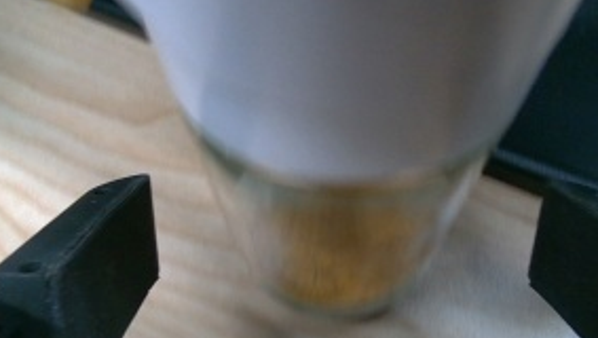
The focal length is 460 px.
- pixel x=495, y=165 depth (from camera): 4.8 inches
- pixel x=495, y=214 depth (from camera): 4.6 inches
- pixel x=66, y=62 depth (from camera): 6.3 inches
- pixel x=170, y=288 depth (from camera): 4.4 inches
